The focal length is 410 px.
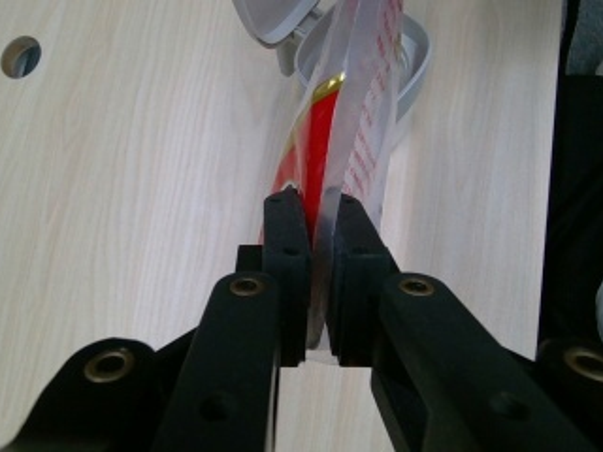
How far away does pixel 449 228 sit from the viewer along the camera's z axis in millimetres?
329

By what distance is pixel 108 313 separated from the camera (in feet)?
1.16

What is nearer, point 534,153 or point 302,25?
point 302,25

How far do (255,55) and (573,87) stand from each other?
0.33 meters

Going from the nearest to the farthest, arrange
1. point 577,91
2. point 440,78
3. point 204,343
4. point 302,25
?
1. point 204,343
2. point 302,25
3. point 440,78
4. point 577,91

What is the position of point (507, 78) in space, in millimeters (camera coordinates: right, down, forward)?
(170, -122, 345)

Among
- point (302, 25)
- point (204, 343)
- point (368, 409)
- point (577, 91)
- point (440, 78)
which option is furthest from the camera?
point (577, 91)

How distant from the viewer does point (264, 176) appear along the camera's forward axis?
0.36 meters

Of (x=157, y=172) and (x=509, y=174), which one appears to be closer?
(x=509, y=174)

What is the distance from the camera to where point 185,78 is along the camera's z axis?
0.39 meters

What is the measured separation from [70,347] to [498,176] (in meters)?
0.39

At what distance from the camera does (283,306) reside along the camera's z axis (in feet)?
0.28

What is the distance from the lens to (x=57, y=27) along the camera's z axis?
1.374 ft

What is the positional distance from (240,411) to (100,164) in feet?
1.27

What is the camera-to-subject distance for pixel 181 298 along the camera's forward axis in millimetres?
347

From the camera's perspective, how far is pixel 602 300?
0.36m

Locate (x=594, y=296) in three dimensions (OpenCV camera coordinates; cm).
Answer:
(26.0, 6.3, 37.3)

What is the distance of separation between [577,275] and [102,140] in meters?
0.46

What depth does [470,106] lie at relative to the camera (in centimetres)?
34.5

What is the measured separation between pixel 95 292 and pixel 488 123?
1.209 ft

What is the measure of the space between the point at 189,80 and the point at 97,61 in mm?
106

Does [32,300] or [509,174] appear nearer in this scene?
[509,174]

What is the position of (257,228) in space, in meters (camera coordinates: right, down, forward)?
(-0.038, 0.002, 0.350)
